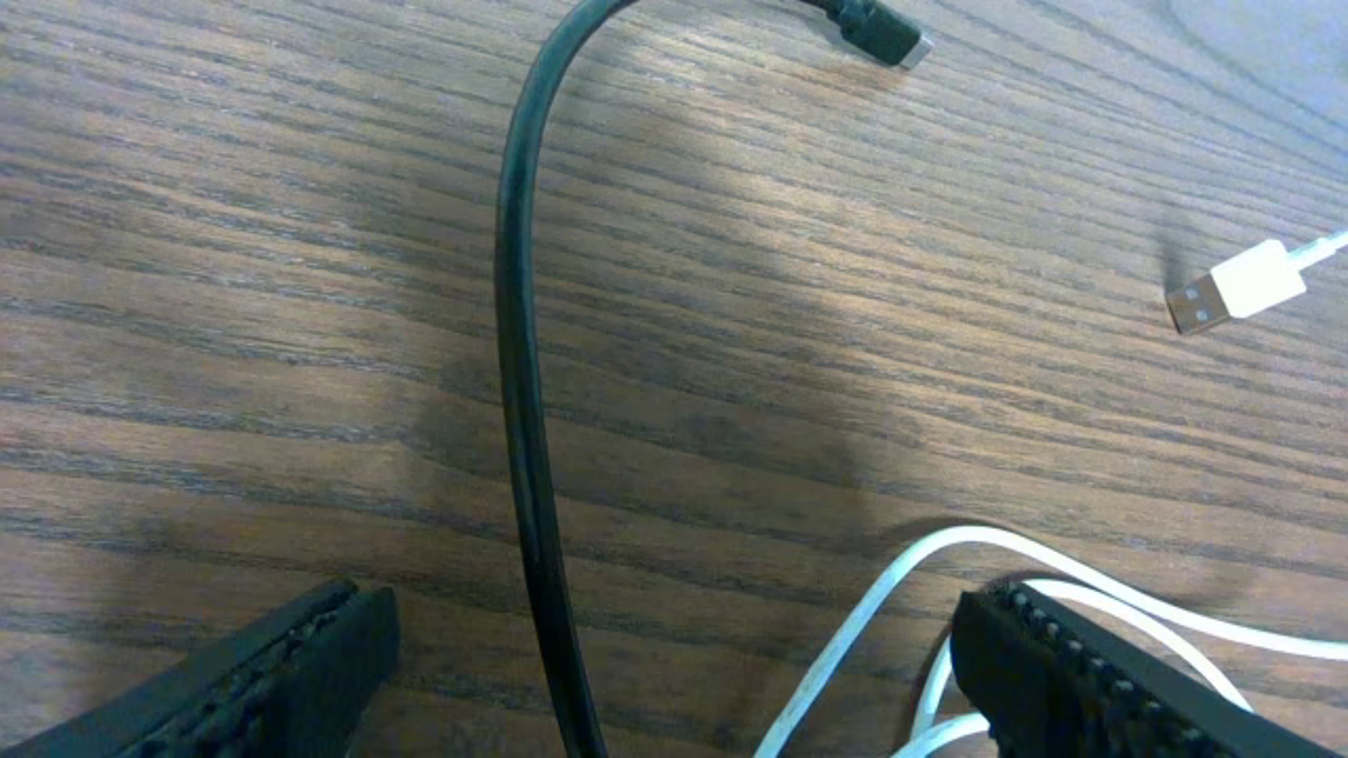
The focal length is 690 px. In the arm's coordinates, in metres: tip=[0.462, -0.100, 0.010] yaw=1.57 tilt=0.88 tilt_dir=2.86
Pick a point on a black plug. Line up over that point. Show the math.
Black plug: at (873, 38)
Where the gripper would land: (630, 626)
Gap right in the image ≈ 0.055 m
Gap up in the image ≈ 0.141 m
Image right, in the arm's axes = (cos(yaw), sin(yaw)) = (cos(1.57), sin(1.57)) = (0.001, 1.000)
Image up, in the arm's axes = (-sin(yaw), cos(yaw)) = (-1.000, 0.001)
Move = gap right * image right + gap up * image up = 0.055 * (0.001, 1.000) + 0.141 * (-1.000, 0.001) = (-0.141, 0.055) m
New position = tip + move = (0.462, -0.100) + (-0.141, 0.055) = (0.321, -0.045) m
Distance to move = sqrt((-0.141)^2 + 0.055^2) = 0.151 m
Lined up to begin with (within 0.02 m)? 0.151 >= 0.02, so no
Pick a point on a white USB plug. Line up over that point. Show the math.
White USB plug: at (1252, 283)
Where the gripper would land: (630, 626)
Gap right in the image ≈ 0.153 m
Gap up in the image ≈ 0.084 m
Image right, in the arm's axes = (cos(yaw), sin(yaw)) = (cos(1.57), sin(1.57)) = (0.001, 1.000)
Image up, in the arm's axes = (-sin(yaw), cos(yaw)) = (-1.000, 0.001)
Move = gap right * image right + gap up * image up = 0.153 * (0.001, 1.000) + 0.084 * (-1.000, 0.001) = (-0.084, 0.153) m
New position = tip + move = (0.462, -0.100) + (-0.084, 0.153) = (0.378, 0.053) m
Distance to move = sqrt((-0.084)^2 + 0.153^2) = 0.175 m
Lined up to begin with (within 0.02 m)? 0.175 >= 0.02, so no
